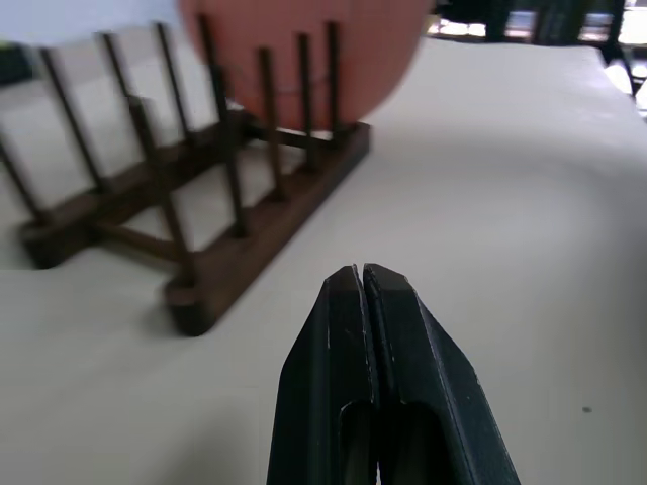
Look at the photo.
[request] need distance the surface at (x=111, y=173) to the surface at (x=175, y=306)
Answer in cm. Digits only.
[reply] 17.7
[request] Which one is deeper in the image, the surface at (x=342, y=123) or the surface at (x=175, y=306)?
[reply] surface at (x=342, y=123)
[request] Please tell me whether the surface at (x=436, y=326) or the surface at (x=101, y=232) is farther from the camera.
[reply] surface at (x=101, y=232)
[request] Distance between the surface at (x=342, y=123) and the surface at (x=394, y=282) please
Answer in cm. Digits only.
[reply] 23.7
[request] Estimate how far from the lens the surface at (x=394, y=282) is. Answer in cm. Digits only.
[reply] 8.1
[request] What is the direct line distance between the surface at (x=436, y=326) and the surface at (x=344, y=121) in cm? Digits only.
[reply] 24.8
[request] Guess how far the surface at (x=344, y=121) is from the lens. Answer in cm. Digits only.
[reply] 29.6
